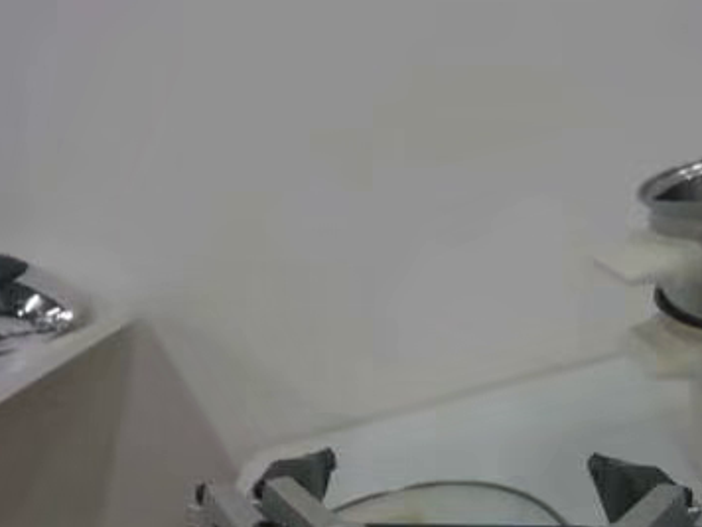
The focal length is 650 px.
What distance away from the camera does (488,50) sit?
2.224ft

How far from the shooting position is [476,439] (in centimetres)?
62.9

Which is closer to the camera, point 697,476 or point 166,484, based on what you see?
point 697,476

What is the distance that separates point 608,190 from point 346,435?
0.40 metres

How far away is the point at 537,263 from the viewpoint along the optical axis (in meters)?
0.71

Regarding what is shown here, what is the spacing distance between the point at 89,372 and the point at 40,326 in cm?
10.7

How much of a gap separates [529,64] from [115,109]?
1.441 feet

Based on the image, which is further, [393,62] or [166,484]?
[166,484]

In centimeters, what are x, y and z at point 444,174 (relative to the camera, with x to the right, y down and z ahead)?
(10.3, -9.6, 70.3)

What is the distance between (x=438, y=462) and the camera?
61.0cm

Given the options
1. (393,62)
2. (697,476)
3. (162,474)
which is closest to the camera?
(697,476)

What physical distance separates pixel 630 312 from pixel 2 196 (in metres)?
0.70

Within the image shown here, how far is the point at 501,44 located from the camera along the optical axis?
0.68 m

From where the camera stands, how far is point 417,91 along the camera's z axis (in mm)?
693

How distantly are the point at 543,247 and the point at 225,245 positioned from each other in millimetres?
352

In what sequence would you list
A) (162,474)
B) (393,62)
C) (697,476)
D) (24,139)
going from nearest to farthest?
(697,476) → (393,62) → (24,139) → (162,474)

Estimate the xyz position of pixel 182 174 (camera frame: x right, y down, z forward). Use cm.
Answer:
(-17.8, -9.4, 73.5)

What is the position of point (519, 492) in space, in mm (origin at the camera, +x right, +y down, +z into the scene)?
(139, 188, 512)

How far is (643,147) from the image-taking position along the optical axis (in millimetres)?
674

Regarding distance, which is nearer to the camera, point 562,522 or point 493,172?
point 562,522

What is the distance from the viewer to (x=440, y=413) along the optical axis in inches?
28.10

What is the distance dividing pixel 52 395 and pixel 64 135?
0.30 m

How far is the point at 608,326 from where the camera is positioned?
0.71 meters
